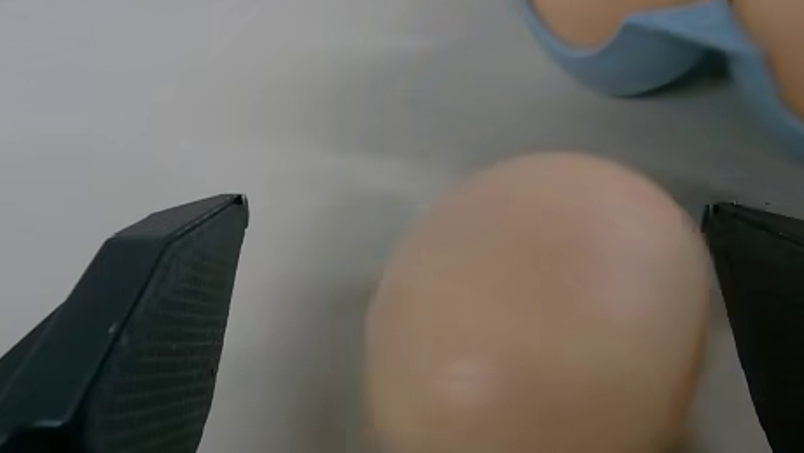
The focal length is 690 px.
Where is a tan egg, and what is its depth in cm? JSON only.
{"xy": [537, 317], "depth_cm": 7.4}
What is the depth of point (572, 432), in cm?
7.5
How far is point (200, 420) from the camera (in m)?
0.08
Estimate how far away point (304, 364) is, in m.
0.10
